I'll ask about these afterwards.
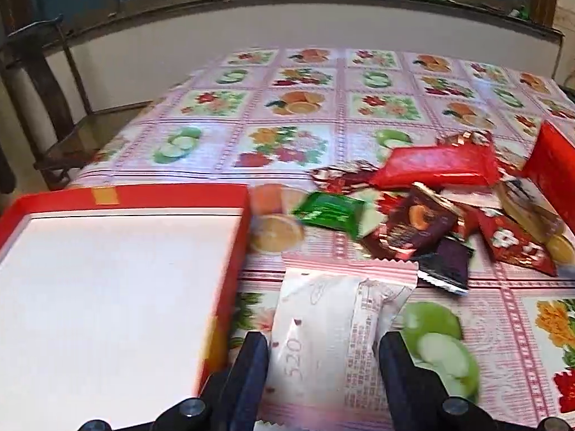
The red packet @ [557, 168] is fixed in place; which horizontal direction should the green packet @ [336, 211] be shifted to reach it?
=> right
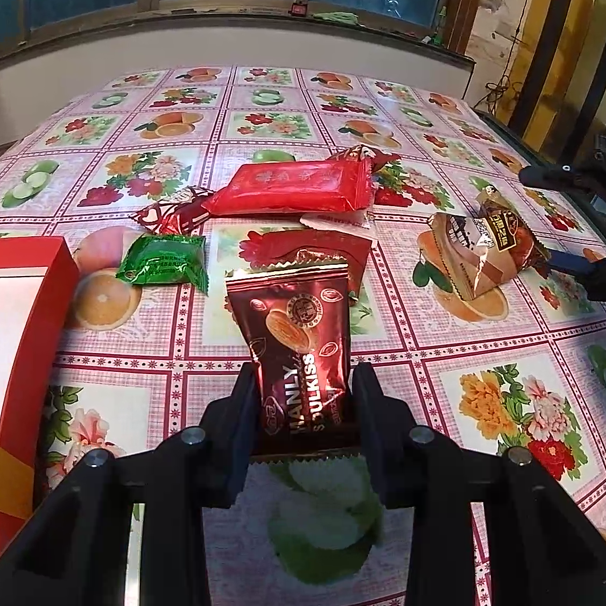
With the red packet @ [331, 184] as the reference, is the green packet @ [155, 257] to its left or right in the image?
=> left
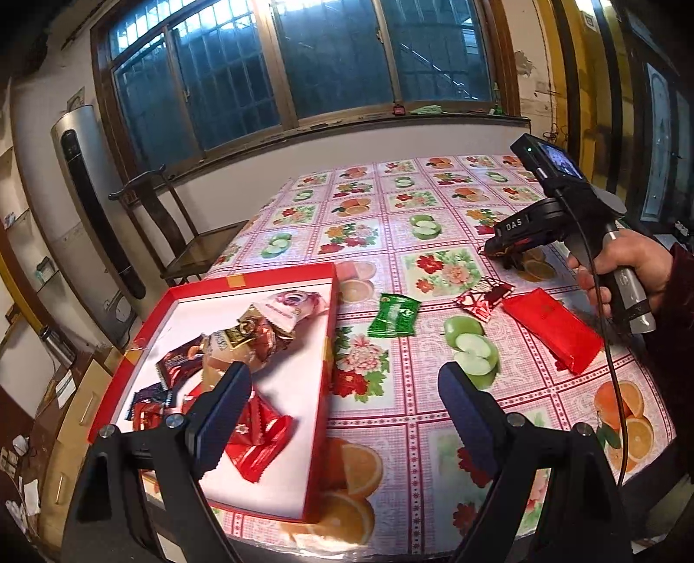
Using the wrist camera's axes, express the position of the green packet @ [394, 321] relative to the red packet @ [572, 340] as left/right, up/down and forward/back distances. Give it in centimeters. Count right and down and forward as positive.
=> -16.2, -1.7, +7.2
